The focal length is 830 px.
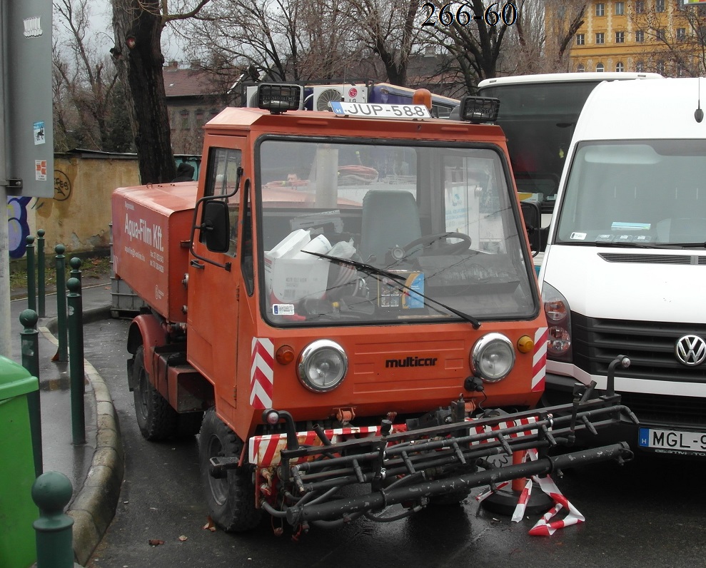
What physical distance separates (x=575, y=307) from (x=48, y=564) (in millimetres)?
3849

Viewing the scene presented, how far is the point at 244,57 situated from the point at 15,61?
1290 inches

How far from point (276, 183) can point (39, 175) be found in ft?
4.76

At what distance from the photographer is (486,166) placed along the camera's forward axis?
4941mm

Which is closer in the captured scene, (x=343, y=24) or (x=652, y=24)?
(x=343, y=24)

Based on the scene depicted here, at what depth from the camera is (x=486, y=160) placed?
4945 mm

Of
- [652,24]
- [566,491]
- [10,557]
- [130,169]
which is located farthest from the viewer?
[652,24]

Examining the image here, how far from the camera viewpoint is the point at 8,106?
4.79m

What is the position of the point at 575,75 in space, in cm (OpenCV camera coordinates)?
(309, -290, 1152)

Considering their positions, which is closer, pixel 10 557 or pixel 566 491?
pixel 10 557

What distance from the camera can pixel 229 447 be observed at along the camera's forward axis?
15.1 feet

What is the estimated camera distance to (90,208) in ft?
58.6

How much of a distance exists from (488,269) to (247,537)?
2.09 m

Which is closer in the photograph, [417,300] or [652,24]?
[417,300]

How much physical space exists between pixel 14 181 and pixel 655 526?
4.34m

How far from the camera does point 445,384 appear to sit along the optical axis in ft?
14.7

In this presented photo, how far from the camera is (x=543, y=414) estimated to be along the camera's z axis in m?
4.31

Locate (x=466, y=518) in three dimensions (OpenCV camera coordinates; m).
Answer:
(0.70, 1.46, 5.15)

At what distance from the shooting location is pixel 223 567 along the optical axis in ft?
14.6

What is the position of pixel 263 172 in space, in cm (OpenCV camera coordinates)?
(-48, -60, 446)

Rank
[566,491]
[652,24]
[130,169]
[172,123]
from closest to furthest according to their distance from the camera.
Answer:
[566,491]
[130,169]
[652,24]
[172,123]

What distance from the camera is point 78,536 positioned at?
15.0ft

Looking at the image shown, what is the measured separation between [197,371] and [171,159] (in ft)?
30.4
